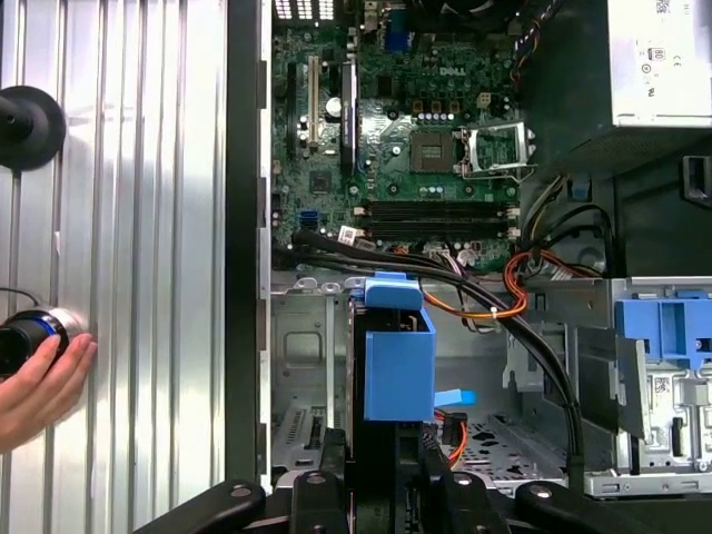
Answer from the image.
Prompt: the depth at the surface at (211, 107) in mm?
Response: I'd say 441 mm.

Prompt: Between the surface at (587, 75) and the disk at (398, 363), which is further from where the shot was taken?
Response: The surface at (587, 75) sits farther back.

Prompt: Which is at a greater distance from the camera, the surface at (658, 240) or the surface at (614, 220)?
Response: The surface at (614, 220) is the more distant one.

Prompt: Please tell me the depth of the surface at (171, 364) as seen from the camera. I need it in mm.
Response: I'd estimate 431 mm.

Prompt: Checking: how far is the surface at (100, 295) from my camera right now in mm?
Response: About 431 mm from the camera.

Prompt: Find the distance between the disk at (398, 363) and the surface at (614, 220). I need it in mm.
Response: Close to 422 mm.

